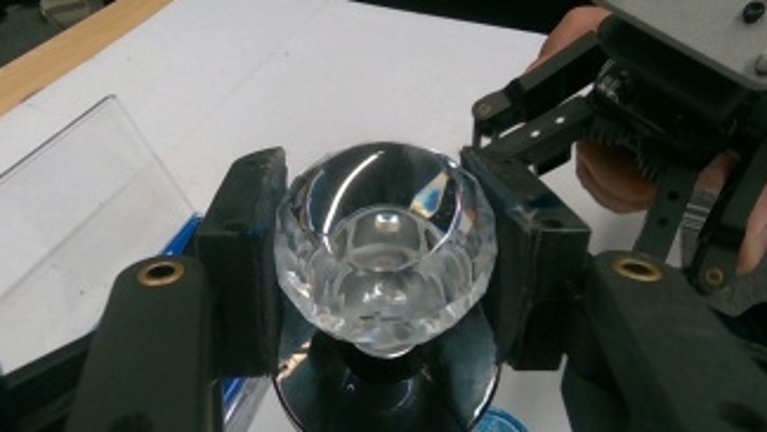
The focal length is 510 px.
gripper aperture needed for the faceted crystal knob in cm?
4.0 centimeters.
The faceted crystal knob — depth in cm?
9.2 centimeters.
